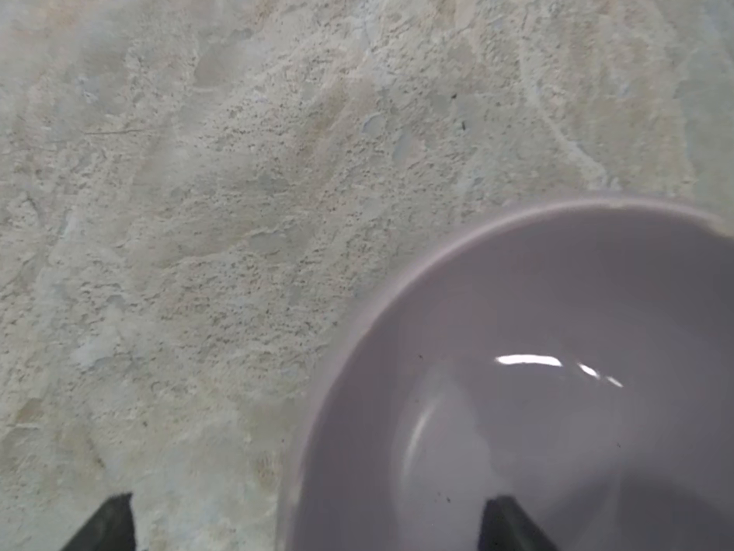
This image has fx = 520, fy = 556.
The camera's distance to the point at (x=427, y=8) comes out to 162mm.
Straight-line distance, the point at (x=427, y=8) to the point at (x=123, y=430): 150mm.
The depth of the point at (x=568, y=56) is 166mm.
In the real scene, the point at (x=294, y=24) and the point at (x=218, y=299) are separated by 84mm, point to point.
